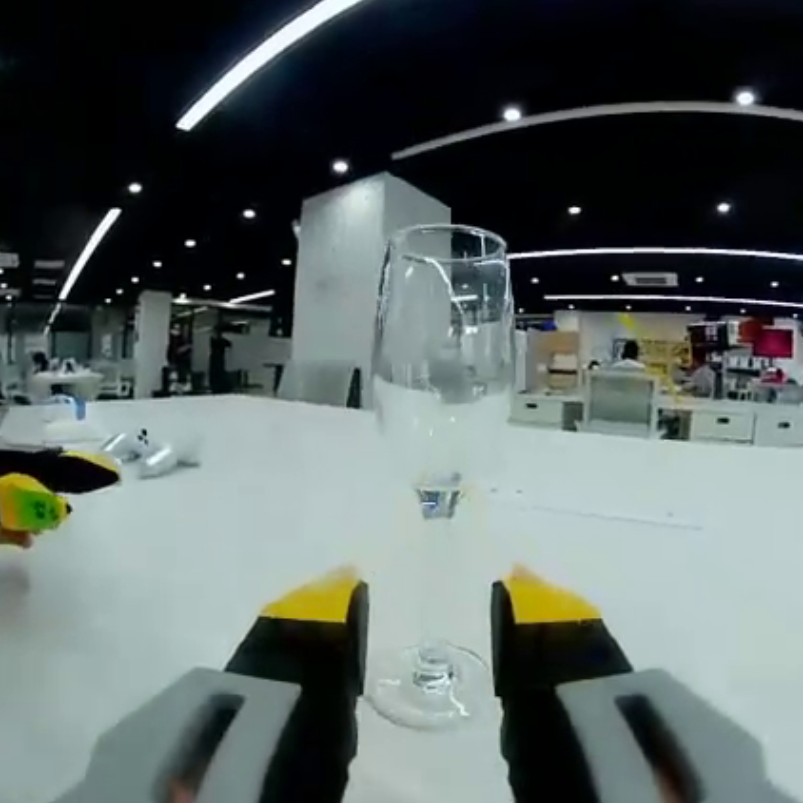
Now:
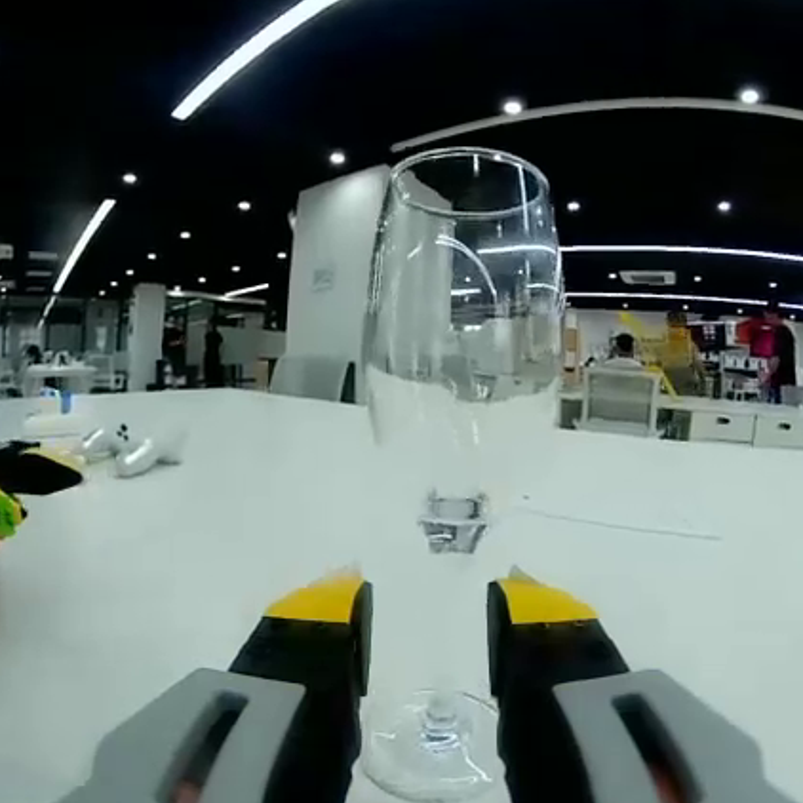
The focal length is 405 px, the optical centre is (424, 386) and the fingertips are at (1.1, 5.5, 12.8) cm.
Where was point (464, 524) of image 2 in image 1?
[445, 490]
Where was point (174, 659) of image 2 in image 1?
[185, 650]
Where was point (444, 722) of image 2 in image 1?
[435, 663]
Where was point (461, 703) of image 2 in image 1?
[451, 652]
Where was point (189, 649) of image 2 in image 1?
[201, 641]
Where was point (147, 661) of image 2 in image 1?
[164, 649]
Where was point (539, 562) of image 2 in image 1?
[540, 557]
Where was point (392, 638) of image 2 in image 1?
[391, 597]
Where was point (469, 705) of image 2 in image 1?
[458, 655]
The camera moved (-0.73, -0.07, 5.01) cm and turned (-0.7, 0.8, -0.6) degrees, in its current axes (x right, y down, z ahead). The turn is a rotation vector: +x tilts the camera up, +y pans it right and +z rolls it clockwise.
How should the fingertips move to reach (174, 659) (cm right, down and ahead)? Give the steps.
Match in image 1: (185, 650)
Lens distortion: too large to triangulate
Depth by eye ≈ 15.7 cm
Right of the camera ≈ -14.2 cm
Down from the camera ≈ 15.6 cm
Offset = (right, down, depth) − fingertips = (-14.2, 15.6, 15.7) − (1.1, 5.5, 12.8) = (-15.3, 10.1, 2.9) cm
If I closed now, would that point be between the fingertips? no
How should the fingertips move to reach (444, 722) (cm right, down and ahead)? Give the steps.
Match in image 1: (435, 663)
Lens distortion: too large to triangulate
Depth by eye ≈ 14.6 cm
Right of the camera ≈ 1.0 cm
Down from the camera ≈ 16.3 cm
Offset = (right, down, depth) − fingertips = (1.0, 16.3, 14.6) − (1.1, 5.5, 12.8) = (-0.1, 10.8, 1.8) cm
If I closed now, would that point be between the fingertips? no
